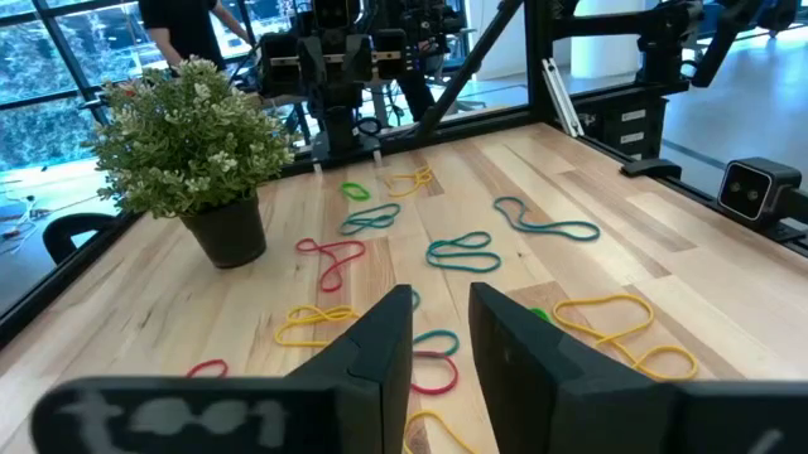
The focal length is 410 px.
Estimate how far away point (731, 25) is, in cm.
65.0
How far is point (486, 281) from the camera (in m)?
0.367
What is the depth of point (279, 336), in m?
0.351
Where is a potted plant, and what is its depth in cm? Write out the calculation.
Position in the image: (190, 149)
Edge pixels: (155, 216), (233, 88)
Apparent span = √((233 − 155)² + (216 − 88)²) = 150 px
True span ≈ 14.2 cm
Depth = focal length × true span ÷ apparent span = 410 × 14.2 ÷ 150 = 38.8 cm
